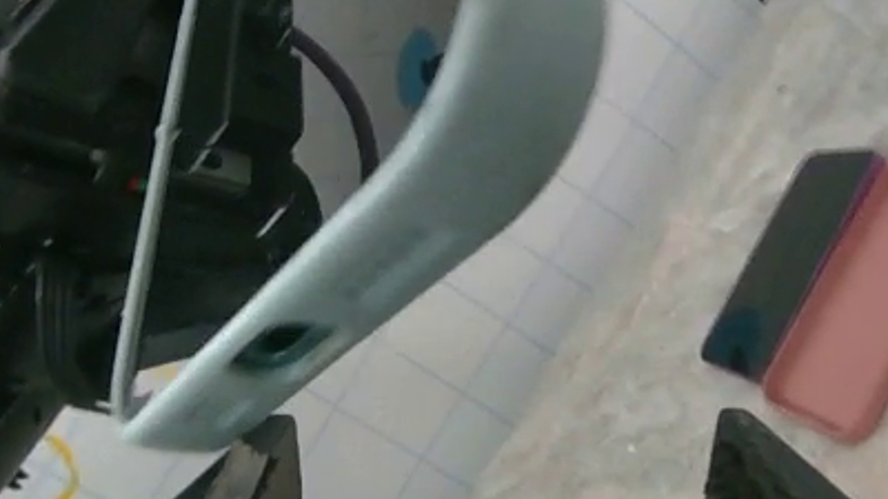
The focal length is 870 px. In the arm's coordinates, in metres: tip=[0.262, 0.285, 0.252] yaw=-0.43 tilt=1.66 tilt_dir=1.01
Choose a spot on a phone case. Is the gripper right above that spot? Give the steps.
Phone case: pixel (862, 322)
Going straight down, the gripper lands: below the image
Error right in the image ~ -0.015 m
Error up in the image ~ 0.296 m
Image right, in the arm's axes = (cos(yaw), sin(yaw)) = (cos(-0.43), sin(-0.43)) = (0.909, -0.417)
Image up, in the arm's axes = (-sin(yaw), cos(yaw)) = (0.417, 0.909)
Move = error right * image right + error up * image up = -0.015 * (0.909, -0.417) + 0.296 * (0.417, 0.909) = (0.110, 0.275) m
Goal = tip + move = (0.262, 0.285) + (0.110, 0.275) = (0.372, 0.560) m
Distance to move = sqrt(0.110**2 + 0.275**2) = 0.296 m
Lined up (within 0.02 m)? 0.296 >= 0.02, so no
